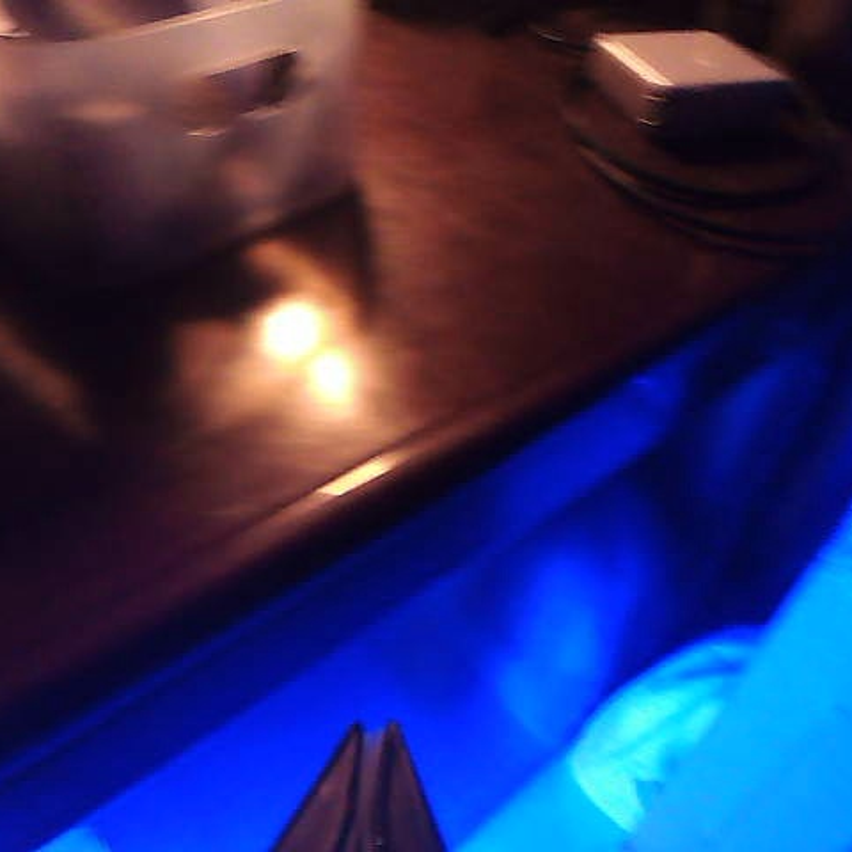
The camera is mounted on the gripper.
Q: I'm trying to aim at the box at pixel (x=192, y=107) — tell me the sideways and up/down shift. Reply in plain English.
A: Pointing the fingers straight at the box at pixel (x=192, y=107) calls for a shift of 0.083 metres to the left and 0.029 metres up.
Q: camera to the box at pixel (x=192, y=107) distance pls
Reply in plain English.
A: From where the picture was taken, the box at pixel (x=192, y=107) is about 0.275 metres away.
